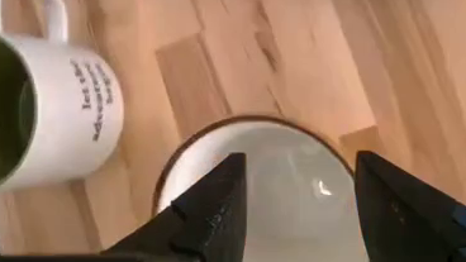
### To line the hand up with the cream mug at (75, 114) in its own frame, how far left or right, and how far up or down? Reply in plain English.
The gripper should go 12.5 cm to the left and 4.0 cm down.

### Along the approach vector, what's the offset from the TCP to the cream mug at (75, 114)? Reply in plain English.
Around 13.1 cm to go.

